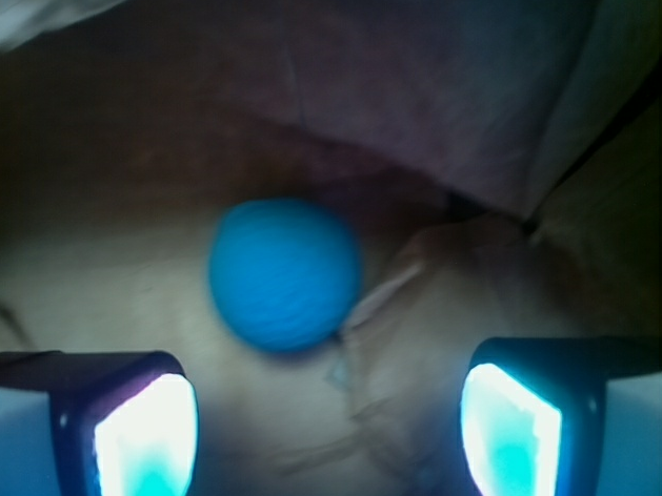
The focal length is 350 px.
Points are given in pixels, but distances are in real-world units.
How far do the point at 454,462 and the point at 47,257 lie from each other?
14.5 centimetres

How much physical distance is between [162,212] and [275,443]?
84 millimetres

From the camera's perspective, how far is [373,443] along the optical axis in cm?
10.0

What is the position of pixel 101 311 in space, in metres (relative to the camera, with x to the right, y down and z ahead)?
(-0.074, 0.021, 0.106)

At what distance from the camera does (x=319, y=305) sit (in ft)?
0.279

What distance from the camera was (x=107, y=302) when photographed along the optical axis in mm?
108

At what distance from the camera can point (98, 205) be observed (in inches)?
4.45

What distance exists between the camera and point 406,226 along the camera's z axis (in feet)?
0.384

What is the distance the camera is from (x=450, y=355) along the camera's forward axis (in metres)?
0.108

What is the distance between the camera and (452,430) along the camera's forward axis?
99mm

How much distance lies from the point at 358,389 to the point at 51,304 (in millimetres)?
103

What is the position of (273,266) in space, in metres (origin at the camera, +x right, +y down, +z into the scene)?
(-0.014, 0.004, 0.084)

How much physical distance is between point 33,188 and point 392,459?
14.3 cm

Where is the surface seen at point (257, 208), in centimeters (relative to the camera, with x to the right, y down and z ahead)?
(-2.0, -1.1, 9.2)

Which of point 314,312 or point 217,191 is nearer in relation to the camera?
point 314,312

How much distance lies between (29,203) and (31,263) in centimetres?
2.1

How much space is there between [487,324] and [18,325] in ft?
0.497

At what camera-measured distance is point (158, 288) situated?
0.112 m

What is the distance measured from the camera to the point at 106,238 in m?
0.114
